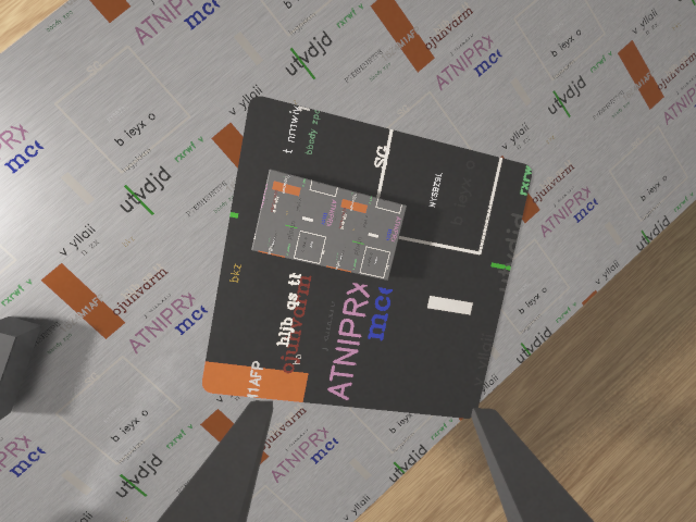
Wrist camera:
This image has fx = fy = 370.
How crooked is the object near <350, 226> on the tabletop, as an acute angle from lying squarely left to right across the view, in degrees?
14 deg

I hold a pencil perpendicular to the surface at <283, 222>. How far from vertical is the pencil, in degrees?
0 deg

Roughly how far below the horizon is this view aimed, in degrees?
78 deg

